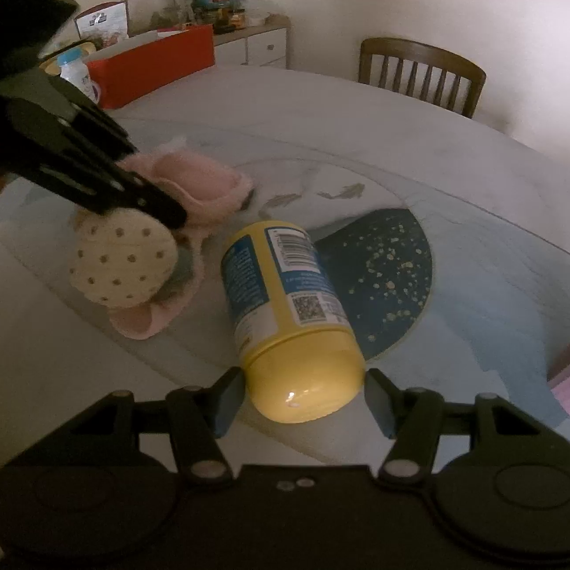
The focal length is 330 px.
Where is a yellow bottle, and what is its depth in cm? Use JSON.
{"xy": [302, 362], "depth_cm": 13.2}
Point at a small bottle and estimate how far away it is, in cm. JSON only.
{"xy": [72, 68], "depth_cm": 31.2}
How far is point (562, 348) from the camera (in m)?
0.219
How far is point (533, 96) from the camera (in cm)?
82.0
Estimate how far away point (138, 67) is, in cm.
45.2
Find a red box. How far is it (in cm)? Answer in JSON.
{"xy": [136, 72], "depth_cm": 45.7}
